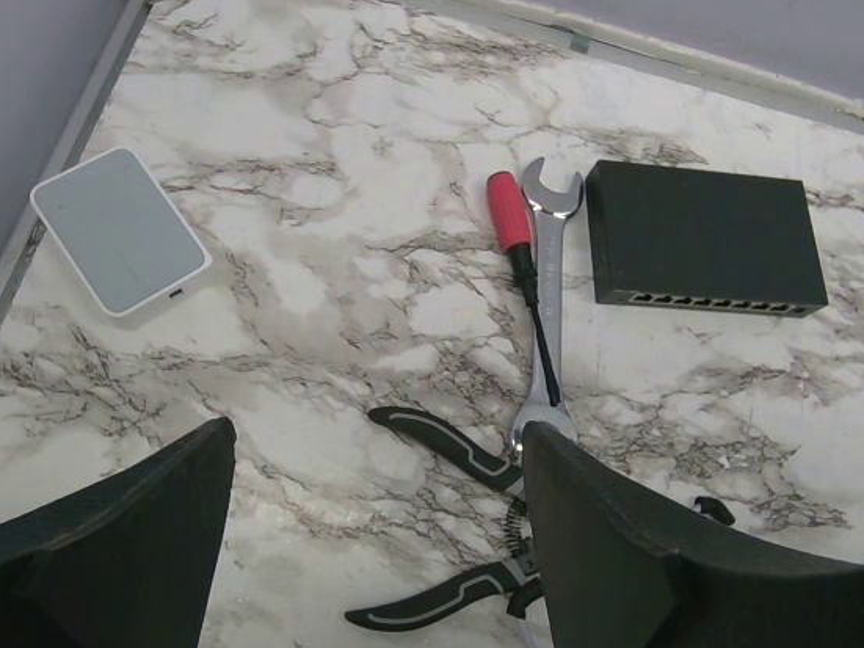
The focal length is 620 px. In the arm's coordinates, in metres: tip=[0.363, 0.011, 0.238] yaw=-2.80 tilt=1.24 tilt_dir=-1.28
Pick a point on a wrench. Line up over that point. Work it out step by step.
Wrench: pixel (551, 207)
Going straight down, the gripper lands at: (339, 523)
Gap right in the picture ≈ 0.140 m
Gap up in the picture ≈ 0.215 m
Picture right, in the arm's axes = (cos(yaw), sin(yaw)) = (cos(-2.80), sin(-2.80)) = (-0.942, -0.335)
Picture up, in the arm's axes = (-sin(yaw), cos(yaw)) = (0.335, -0.942)
Move = gap right × picture right + gap up × picture up = 0.140 × (-0.942, -0.335) + 0.215 × (0.335, -0.942) = (-0.060, -0.249) m
Target = tip + move = (0.363, 0.011) + (-0.060, -0.249) = (0.303, -0.238) m
Distance to move = √((-0.060)² + (-0.249)²) = 0.256 m
Lined up before moving (within 0.02 m)? 0.256 ≥ 0.02, so no
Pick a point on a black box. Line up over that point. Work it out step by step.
Black box: pixel (684, 239)
Going straight down, the gripper lands at: (339, 523)
Gap right in the picture ≈ 0.225 m
Gap up in the picture ≈ 0.186 m
Picture right, in the arm's axes = (cos(yaw), sin(yaw)) = (cos(-2.80), sin(-2.80)) = (-0.942, -0.335)
Picture up, in the arm's axes = (-sin(yaw), cos(yaw)) = (0.335, -0.942)
Move = gap right × picture right + gap up × picture up = 0.225 × (-0.942, -0.335) + 0.186 × (0.335, -0.942) = (-0.150, -0.251) m
Target = tip + move = (0.363, 0.011) + (-0.150, -0.251) = (0.213, -0.240) m
Distance to move = √((-0.150)² + (-0.251)²) = 0.292 m
Lined up before moving (within 0.02 m)? 0.292 ≥ 0.02, so no
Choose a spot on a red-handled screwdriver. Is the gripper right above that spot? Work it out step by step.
Red-handled screwdriver: pixel (510, 212)
Going straight down, the gripper lands at: (339, 523)
Gap right in the picture ≈ 0.107 m
Gap up in the picture ≈ 0.203 m
Picture right, in the arm's axes = (cos(yaw), sin(yaw)) = (cos(-2.80), sin(-2.80)) = (-0.942, -0.335)
Picture up, in the arm's axes = (-sin(yaw), cos(yaw)) = (0.335, -0.942)
Move = gap right × picture right + gap up × picture up = 0.107 × (-0.942, -0.335) + 0.203 × (0.335, -0.942) = (-0.033, -0.227) m
Target = tip + move = (0.363, 0.011) + (-0.033, -0.227) = (0.330, -0.216) m
Distance to move = √((-0.033)² + (-0.227)²) = 0.229 m
Lined up (within 0.02 m)? 0.229 ≥ 0.02, so no
